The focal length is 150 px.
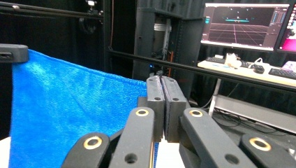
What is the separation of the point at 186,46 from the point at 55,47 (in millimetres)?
1281

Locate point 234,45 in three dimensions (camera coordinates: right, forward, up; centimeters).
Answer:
(76.7, 133.9, 34.3)

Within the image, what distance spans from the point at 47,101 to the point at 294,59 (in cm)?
166.3

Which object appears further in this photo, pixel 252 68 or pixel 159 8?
pixel 159 8

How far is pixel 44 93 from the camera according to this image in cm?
22.7

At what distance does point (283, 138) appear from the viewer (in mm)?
1545

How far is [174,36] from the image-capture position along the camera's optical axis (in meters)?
1.952

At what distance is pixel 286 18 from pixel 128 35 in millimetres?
1254

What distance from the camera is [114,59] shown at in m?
1.549

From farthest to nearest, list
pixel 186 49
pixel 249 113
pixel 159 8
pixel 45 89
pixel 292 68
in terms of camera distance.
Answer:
1. pixel 159 8
2. pixel 186 49
3. pixel 249 113
4. pixel 292 68
5. pixel 45 89

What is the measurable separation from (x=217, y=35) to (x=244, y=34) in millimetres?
214

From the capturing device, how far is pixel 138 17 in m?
1.484

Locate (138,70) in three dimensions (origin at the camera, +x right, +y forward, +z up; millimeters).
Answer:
(-104, 1611, 135)

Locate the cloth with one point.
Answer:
(70, 115)

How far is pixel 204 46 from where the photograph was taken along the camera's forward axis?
6.158 ft

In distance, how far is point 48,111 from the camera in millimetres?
227

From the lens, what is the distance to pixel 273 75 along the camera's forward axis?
3.348 feet

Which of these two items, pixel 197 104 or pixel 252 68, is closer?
pixel 252 68
